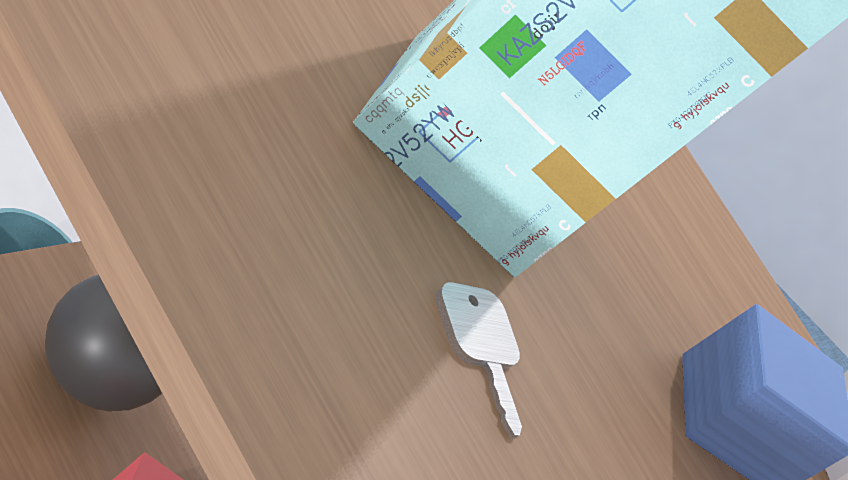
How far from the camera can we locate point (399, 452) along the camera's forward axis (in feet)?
1.331

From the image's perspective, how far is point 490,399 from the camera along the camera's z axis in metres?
0.444

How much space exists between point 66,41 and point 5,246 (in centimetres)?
56.2

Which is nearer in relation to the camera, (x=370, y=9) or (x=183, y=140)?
(x=183, y=140)

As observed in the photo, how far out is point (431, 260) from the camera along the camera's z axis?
463mm

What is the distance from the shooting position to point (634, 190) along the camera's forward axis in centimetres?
57.2

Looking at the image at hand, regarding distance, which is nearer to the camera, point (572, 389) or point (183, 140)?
point (183, 140)

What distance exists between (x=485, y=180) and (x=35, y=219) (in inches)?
20.74

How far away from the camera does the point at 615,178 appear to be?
45.8 cm

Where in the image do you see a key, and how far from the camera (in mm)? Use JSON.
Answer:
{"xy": [482, 341], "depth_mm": 452}

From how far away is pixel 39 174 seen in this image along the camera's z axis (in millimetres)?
1084

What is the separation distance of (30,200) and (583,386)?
670 millimetres

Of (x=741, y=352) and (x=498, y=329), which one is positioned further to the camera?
(x=741, y=352)

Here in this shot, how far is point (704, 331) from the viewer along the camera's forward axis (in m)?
0.548

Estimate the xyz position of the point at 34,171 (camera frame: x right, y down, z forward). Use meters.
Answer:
(-0.270, -0.047, 1.083)

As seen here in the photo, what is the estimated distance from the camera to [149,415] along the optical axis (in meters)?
0.682

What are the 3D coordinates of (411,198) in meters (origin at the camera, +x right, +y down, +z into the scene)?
(-0.004, -0.013, 0.474)

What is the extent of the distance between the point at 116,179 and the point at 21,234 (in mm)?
573
